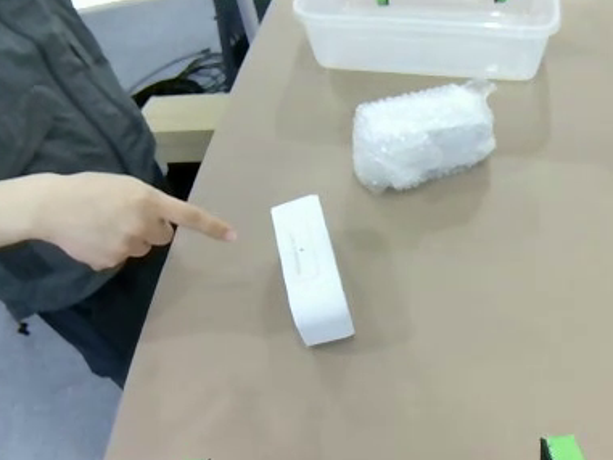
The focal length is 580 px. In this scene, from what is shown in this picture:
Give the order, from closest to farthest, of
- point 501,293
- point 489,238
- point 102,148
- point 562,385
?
point 562,385
point 501,293
point 489,238
point 102,148

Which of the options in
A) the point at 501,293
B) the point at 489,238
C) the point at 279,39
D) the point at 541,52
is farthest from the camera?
the point at 279,39

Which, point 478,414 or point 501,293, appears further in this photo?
point 501,293

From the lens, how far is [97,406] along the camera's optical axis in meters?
1.57

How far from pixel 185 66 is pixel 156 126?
657 mm

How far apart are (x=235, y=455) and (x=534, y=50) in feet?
1.86

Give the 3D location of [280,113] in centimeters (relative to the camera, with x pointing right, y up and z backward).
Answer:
(-3.4, 14.9, -74.1)

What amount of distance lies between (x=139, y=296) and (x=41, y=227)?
1.246 ft

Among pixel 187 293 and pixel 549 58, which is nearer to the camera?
pixel 187 293

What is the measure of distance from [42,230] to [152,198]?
0.327 feet

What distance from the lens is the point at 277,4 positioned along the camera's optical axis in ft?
2.93

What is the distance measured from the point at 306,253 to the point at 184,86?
5.794 feet

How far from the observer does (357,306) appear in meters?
0.57

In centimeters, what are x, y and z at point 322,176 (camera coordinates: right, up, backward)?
(1.8, 6.2, -66.9)

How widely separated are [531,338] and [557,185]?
0.19 metres

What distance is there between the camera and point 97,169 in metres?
0.70

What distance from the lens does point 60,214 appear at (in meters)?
0.46

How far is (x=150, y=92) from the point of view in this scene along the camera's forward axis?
2126 mm

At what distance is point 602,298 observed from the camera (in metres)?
0.53

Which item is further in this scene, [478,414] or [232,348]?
[232,348]

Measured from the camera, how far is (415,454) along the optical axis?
0.48 meters

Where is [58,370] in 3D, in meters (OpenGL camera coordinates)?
(-0.772, -0.410, -1.659)

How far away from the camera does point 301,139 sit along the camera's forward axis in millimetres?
708
